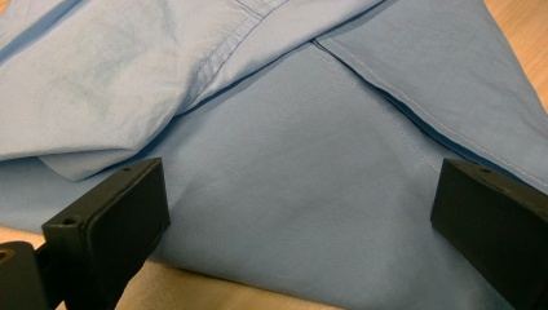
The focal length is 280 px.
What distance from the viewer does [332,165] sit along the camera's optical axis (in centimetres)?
9.5

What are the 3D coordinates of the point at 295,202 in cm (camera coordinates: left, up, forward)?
(-0.7, -1.5, 9.0)

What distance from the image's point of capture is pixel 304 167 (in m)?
0.094

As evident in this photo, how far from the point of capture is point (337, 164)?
0.311ft

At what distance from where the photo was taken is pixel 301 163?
0.309 ft

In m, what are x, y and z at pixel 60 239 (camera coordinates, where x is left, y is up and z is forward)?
(0.041, -0.016, 0.053)

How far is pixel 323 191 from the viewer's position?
92 millimetres

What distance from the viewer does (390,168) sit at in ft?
0.312

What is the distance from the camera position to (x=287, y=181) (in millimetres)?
92

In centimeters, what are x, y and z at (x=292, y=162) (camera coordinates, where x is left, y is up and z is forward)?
(-0.6, -0.2, 9.4)

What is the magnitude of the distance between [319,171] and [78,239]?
6.7 cm

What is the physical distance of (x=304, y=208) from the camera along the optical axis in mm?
90

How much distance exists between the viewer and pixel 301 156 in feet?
0.311
